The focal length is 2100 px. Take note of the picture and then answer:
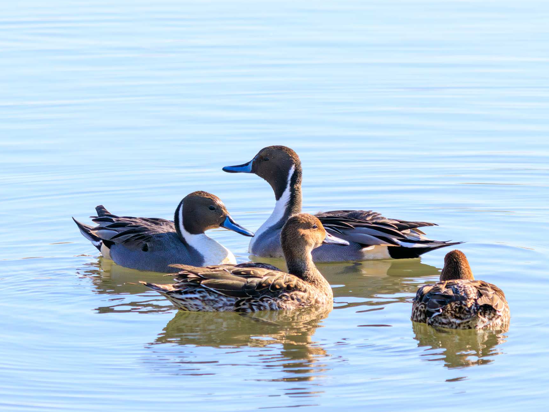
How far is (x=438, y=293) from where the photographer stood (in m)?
17.3

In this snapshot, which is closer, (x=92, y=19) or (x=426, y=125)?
(x=426, y=125)

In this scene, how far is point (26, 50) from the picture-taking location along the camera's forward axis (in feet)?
136

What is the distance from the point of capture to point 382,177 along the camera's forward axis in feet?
92.5

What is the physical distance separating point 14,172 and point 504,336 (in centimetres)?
1288

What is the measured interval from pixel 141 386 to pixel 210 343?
2.20 meters

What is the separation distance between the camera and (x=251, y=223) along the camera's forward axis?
25.7 metres

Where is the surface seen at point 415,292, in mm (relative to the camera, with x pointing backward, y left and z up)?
(-20748, -1393, -853)

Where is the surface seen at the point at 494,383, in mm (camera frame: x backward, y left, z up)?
(-15125, -1583, -1274)

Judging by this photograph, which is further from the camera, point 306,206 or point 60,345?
point 306,206

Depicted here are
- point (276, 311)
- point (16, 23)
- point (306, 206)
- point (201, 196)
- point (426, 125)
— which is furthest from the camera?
point (16, 23)

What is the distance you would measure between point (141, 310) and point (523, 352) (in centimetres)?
449

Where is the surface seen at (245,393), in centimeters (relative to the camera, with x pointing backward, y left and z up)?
(-1498, 21, -134)

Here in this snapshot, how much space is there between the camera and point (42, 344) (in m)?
17.3

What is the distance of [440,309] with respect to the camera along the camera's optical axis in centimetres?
1714

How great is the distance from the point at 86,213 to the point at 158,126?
6903 millimetres

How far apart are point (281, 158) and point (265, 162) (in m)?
0.37

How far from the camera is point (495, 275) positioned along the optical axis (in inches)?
823

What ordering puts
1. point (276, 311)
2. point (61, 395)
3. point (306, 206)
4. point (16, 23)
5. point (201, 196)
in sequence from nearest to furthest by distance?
point (61, 395) < point (276, 311) < point (201, 196) < point (306, 206) < point (16, 23)

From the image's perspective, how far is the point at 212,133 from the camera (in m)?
31.8

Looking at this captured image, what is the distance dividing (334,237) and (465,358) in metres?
5.23

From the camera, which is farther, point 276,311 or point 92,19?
point 92,19

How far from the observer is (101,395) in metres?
15.0
